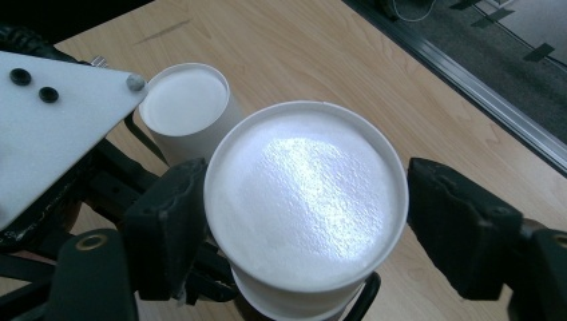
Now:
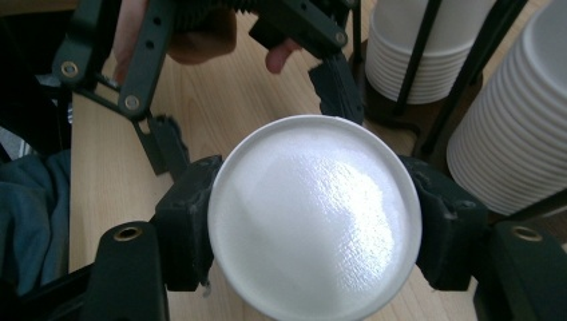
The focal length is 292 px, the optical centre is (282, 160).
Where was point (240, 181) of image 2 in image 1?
moved
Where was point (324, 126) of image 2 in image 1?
moved
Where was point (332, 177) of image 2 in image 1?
moved
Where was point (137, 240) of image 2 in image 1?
on the gripper
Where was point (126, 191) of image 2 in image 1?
out of view
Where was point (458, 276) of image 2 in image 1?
on the gripper
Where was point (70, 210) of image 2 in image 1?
out of view
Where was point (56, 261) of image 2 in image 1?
out of view
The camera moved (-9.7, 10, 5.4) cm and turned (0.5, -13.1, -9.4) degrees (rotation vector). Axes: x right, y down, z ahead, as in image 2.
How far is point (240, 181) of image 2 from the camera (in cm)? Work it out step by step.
In image 1: it moved, so can't triangulate
Estimated depth ≈ 8.0 cm
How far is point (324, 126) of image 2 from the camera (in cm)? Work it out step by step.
In image 1: it moved, so can't triangulate
Estimated depth ≈ 8.0 cm
